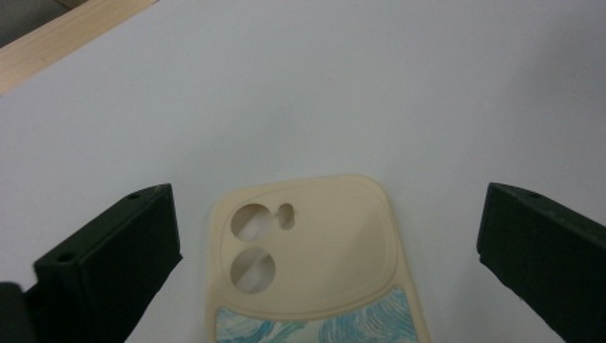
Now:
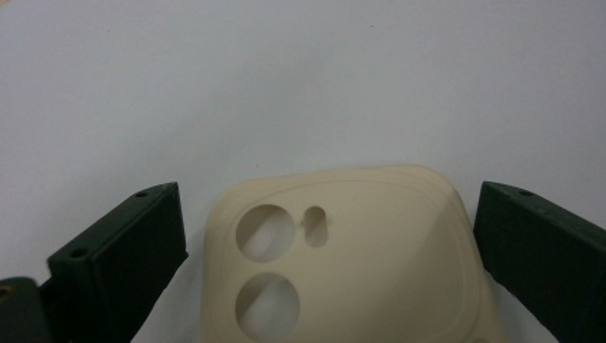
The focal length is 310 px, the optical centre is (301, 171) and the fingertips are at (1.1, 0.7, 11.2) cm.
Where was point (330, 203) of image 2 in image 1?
[297, 201]
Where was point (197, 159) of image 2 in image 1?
[203, 175]
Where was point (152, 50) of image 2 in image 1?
[165, 97]
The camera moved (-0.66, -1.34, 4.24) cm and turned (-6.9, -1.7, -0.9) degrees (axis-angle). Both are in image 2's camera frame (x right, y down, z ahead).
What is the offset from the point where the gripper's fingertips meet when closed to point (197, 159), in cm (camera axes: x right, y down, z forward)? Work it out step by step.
Same point in image 1: (203, 175)
Lens distortion: small
With the camera's turn undone = (203, 175) rotated by (6.9, 1.7, 0.9) degrees = (213, 136)
Disparity in y = 136 − 159 = -23 px
Pixels from centre = 136 − 171 = -35 px
Depth = (focal length × move down − pixels from centre × move ahead) / disparity = (310 × (-1.34) − (-35) × 4.24) / (-23) = (-415.4 − (-148.4)) / (-23) = -267 / (-23) = 11.6 cm
Right of the camera = (x − centre x) × depth / focal length = (197 − 301) × 11.6 / 310 = -3.9 cm
Down from the camera = (y − centre y) × depth / focal length = (159 − 171) × 11.6 / 310 = -0.4 cm
From the fingertips = (right, down, depth) − fingertips = (-3.9, -0.4, 11.6) − (1.1, 0.7, 11.2) = (-5.0, -1.1, 0.4) cm
If I closed now, would that point be between the fingertips? maybe
